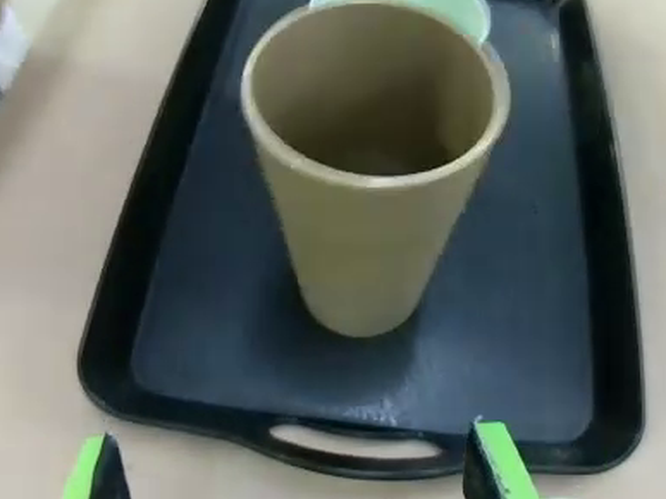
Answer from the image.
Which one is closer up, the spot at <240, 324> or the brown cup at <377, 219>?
the brown cup at <377, 219>
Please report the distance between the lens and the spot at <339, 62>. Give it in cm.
24.1 cm
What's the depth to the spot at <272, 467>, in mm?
297 mm
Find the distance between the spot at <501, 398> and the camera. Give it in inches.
12.3 in
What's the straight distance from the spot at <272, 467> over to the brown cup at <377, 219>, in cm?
15.9 cm
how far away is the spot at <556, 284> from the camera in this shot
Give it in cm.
34.6 cm
